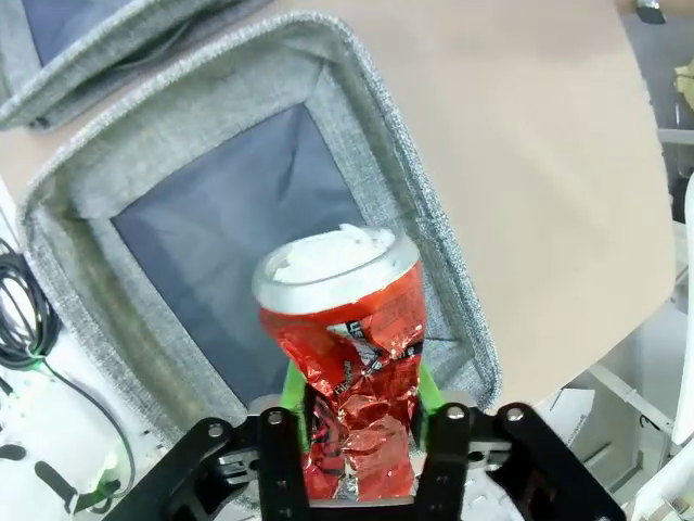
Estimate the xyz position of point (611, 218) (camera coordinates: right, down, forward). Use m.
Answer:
(0.270, -0.051, 0.336)

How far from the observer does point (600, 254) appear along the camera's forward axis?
1.131 ft

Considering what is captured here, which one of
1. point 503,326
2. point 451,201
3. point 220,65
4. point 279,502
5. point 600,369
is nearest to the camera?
point 279,502

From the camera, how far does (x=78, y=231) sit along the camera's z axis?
0.235 metres

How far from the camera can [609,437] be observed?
1.576 m

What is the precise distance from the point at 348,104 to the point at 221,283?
0.510ft

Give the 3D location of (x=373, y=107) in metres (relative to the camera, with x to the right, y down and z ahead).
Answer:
(0.015, -0.090, 0.208)

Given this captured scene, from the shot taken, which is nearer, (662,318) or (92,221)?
(92,221)

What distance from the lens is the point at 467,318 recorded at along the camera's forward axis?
25.1 cm

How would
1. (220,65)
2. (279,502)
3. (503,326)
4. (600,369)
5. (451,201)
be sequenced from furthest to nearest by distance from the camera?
(600,369), (503,326), (451,201), (220,65), (279,502)

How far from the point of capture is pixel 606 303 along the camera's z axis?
0.365 metres

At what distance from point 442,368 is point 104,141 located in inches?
11.84

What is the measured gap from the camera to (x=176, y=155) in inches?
9.57

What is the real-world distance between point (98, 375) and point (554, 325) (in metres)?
0.537

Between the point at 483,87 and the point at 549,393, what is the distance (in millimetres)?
325

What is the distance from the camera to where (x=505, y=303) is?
33.8cm

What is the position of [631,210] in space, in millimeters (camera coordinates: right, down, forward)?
(304, -62, 338)

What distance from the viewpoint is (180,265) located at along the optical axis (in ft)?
0.882

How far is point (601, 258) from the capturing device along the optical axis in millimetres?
347

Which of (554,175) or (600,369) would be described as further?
(600,369)

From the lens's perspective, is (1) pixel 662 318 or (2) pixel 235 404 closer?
(2) pixel 235 404

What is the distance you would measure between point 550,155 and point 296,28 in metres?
0.243

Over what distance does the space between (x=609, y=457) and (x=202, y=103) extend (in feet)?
7.822
